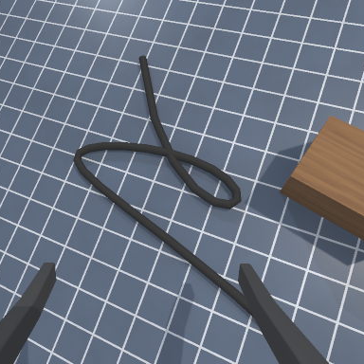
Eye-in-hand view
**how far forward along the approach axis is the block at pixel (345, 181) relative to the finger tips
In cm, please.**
3.0 cm

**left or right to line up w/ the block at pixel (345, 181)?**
right

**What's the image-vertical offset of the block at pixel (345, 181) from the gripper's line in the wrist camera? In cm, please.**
4.0 cm up

